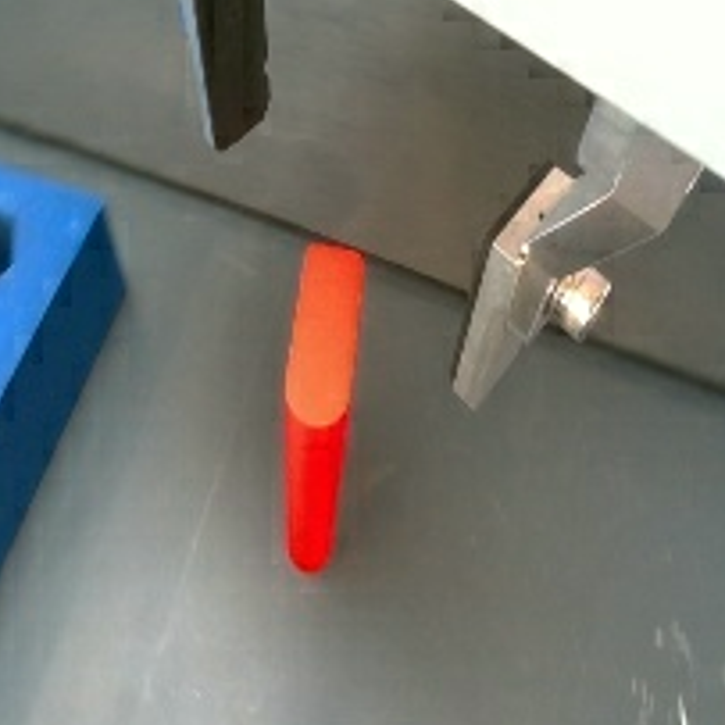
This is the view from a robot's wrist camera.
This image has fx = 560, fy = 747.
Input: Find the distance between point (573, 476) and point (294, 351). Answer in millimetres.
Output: 169 mm
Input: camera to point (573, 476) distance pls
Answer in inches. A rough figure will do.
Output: 11 in
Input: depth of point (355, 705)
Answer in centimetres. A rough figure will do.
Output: 22 cm
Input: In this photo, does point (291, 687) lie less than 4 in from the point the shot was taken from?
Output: no
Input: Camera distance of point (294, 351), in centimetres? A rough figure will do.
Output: 17 cm
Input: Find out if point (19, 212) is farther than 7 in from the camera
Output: yes
